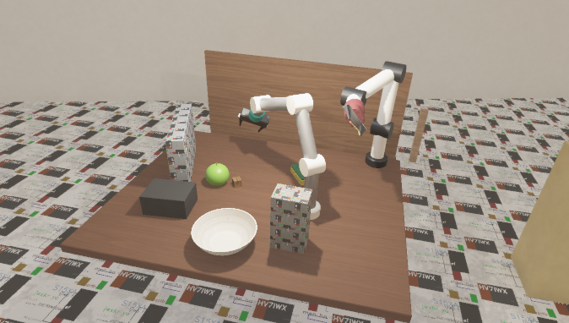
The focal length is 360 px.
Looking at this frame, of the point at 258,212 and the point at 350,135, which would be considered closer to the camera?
the point at 258,212

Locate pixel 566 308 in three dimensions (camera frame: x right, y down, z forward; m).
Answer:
(1.493, 0.778, 1.854)

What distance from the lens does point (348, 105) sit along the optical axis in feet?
3.563

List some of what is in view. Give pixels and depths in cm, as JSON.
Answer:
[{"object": "bowl", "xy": [224, 231], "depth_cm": 108.6}, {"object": "box", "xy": [169, 199], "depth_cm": 110.5}]

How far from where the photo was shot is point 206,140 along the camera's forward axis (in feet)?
5.168

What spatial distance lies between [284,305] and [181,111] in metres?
1.111

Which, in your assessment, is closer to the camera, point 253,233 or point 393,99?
point 253,233

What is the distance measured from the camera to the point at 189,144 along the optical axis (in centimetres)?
130.9

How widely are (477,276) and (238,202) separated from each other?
1587 millimetres

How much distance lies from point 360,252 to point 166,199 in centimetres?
59.3

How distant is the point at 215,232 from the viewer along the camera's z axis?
1080mm

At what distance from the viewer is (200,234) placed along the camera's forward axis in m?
1.043

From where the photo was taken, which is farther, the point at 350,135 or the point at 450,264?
the point at 450,264

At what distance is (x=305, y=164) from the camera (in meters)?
1.051

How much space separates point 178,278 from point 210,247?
3.586 feet

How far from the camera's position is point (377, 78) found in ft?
4.057

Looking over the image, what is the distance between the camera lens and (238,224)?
1.092m

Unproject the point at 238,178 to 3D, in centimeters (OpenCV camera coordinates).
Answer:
(-16.3, 6.1, 128.4)
